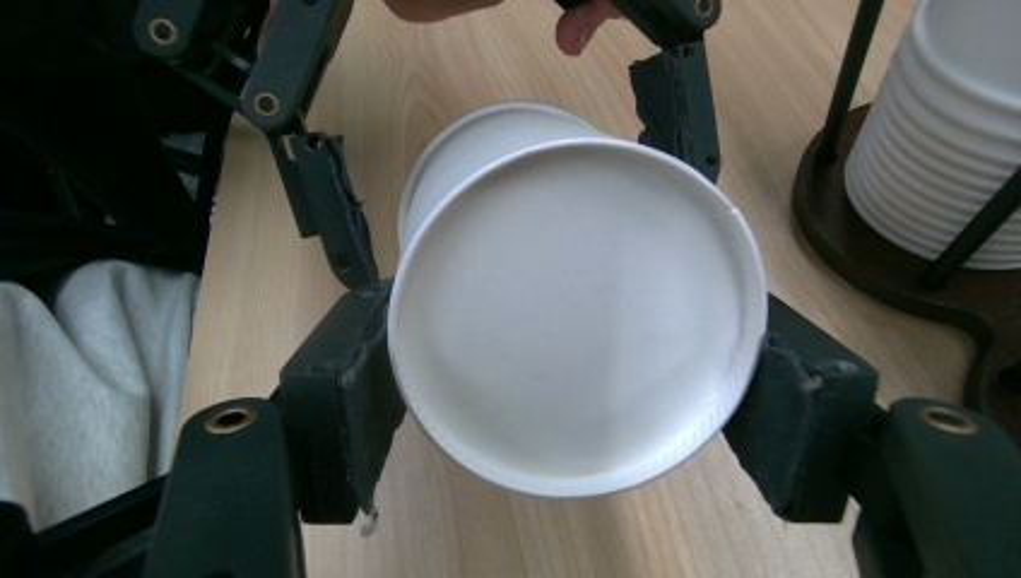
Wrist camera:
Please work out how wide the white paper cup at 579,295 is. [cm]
5.2

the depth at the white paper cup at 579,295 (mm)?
73

